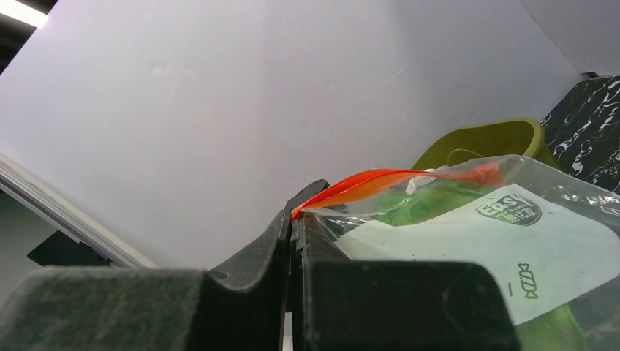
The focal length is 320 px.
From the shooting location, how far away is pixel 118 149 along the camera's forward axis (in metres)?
0.703

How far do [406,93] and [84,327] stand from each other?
0.764 meters

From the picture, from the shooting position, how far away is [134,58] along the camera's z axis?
0.671 m

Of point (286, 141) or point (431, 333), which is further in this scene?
point (286, 141)

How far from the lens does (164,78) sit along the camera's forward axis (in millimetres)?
682

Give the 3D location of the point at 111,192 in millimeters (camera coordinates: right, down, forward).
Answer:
(-455, 32, 719)

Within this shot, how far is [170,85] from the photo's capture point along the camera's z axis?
27.01 inches

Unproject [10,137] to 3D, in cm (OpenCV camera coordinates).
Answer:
(-65.2, -8.9, 68.2)

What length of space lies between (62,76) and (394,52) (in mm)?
719

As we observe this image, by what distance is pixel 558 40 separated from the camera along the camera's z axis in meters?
0.715

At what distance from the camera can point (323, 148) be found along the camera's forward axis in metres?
0.735

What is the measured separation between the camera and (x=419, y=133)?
0.743 m

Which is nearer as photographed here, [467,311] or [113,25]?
[467,311]

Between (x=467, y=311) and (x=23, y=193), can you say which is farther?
(x=23, y=193)

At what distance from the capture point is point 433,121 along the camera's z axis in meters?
0.740

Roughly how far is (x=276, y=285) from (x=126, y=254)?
2.509 feet

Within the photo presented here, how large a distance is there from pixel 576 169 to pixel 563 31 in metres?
0.346

